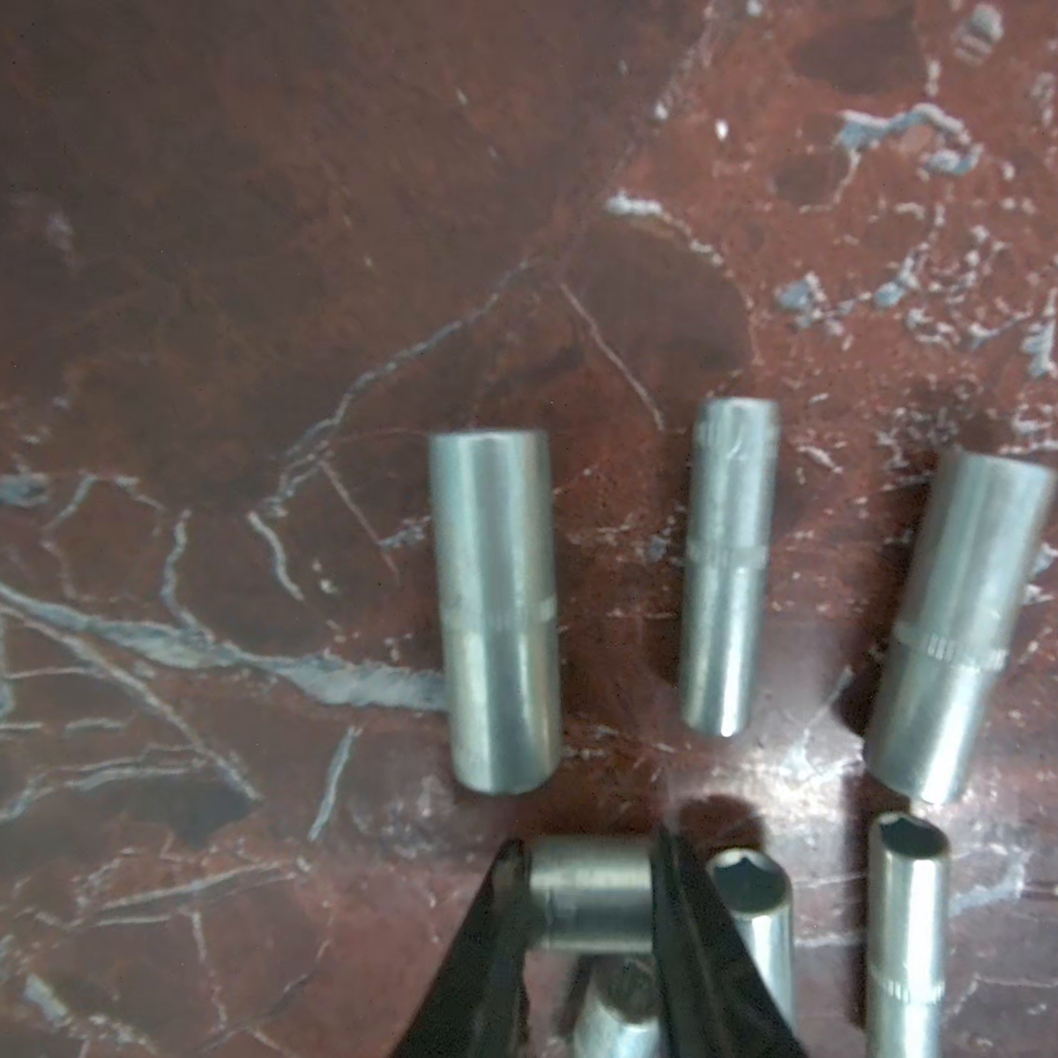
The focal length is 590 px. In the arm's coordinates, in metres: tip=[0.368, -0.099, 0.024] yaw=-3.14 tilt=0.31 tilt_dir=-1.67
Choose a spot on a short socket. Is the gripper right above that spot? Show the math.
Short socket: pixel (592, 901)
Going straight down, the gripper lands at: (593, 861)
Gap right in the picture ≈ 0.000 m
Gap up in the picture ≈ -0.002 m
Picture right, in the arm's axes = (cos(yaw), sin(yaw)) = (cos(-3.14), sin(-3.14)) = (-1.000, -0.002)
Picture up, in the arm's axes = (-sin(yaw), cos(yaw)) = (0.002, -1.000)
Move = gap right × picture right + gap up × picture up = 0.000 × (-1.000, -0.002) + (-0.002) × (0.002, -1.000) = (0.000, 0.002) m
New position = tip + move = (0.368, -0.099) + (0.000, 0.002) = (0.368, -0.097) m
Length of the move = √(0.000² + 0.002²) = 0.002 m
Lined up (within 0.02 m)? 0.002 < 0.02, so yes
